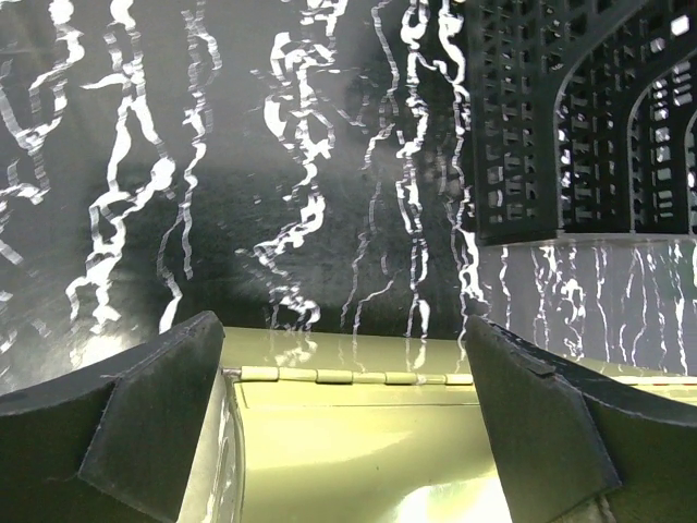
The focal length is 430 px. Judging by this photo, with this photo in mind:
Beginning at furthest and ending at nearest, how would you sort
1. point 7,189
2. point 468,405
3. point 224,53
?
point 224,53 > point 7,189 > point 468,405

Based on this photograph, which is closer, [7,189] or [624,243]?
[7,189]

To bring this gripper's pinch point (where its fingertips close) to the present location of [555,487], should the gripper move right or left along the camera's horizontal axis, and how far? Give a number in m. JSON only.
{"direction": "right", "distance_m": 0.044}

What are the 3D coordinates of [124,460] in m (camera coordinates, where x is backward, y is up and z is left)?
(-0.084, -0.039, 0.045)

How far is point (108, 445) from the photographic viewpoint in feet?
0.256

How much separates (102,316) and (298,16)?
0.255 meters

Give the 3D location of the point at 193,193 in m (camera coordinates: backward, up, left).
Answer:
(-0.285, 0.048, 0.105)

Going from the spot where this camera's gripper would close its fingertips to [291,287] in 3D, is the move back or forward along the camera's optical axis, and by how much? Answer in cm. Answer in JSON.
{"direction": "forward", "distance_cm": 16.2}

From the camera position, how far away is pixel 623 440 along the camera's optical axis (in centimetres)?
6.5

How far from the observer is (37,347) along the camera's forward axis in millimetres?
246

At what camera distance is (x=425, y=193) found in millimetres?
362

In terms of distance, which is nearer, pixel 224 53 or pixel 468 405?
pixel 468 405

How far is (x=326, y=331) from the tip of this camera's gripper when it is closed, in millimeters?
175

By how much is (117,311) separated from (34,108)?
0.425ft

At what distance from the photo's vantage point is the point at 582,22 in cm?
28.8

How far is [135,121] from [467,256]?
0.279 metres

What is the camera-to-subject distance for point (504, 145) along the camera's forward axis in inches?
13.64

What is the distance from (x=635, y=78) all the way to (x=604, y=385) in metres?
0.350

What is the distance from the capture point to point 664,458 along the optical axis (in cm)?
5.7

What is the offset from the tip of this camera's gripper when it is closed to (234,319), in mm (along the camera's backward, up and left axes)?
(-144, -18, 78)

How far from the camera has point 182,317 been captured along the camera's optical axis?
280 mm

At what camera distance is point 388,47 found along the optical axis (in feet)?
1.152

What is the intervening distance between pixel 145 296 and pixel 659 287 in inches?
21.42

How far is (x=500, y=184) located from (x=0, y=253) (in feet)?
1.148

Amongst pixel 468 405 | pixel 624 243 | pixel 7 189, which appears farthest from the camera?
pixel 624 243

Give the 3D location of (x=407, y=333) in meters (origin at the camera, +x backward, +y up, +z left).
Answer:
(-0.351, -0.056, -0.048)

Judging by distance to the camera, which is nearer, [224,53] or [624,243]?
[224,53]
